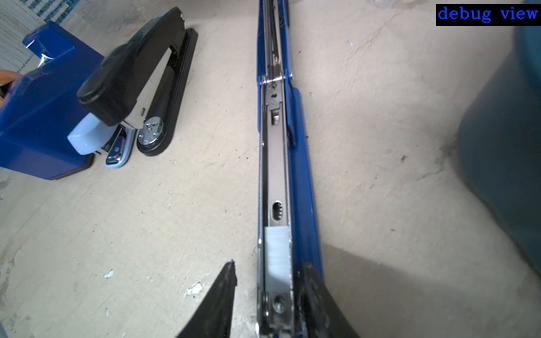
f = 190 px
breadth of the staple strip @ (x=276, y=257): 1.2cm
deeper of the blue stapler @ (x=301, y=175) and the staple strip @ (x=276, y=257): the blue stapler
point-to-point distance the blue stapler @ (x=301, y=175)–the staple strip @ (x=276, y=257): 5.0cm
